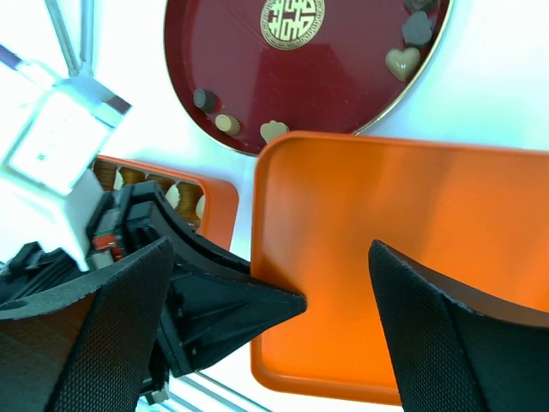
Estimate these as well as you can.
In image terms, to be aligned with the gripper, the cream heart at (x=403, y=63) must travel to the left.
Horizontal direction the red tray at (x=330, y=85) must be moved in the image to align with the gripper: left.
